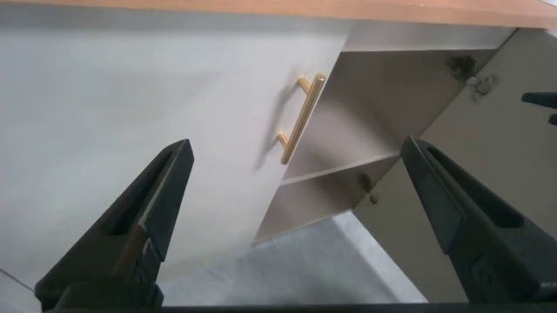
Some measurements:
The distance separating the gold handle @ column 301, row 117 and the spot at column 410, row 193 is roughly 20.2 inches.
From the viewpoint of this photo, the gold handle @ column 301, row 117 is 13.4 inches away.
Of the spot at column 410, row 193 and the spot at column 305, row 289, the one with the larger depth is the spot at column 305, row 289.
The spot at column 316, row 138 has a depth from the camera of 26.0 inches.
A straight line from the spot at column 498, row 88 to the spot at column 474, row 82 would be 1.5 inches long.
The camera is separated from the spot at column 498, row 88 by 20.1 inches.
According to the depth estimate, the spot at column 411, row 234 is 30.0 inches from the camera.
